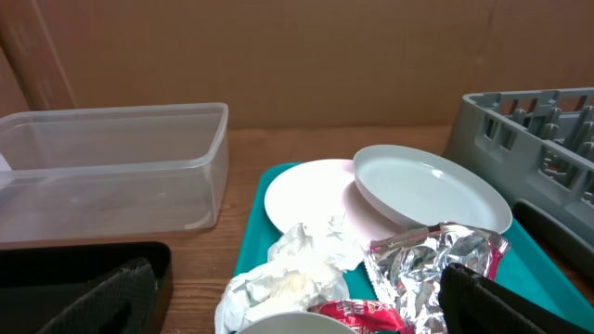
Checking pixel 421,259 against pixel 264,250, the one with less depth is pixel 421,259.
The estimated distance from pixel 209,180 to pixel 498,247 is 28.1 centimetres.
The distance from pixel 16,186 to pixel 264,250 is 25.8 centimetres.
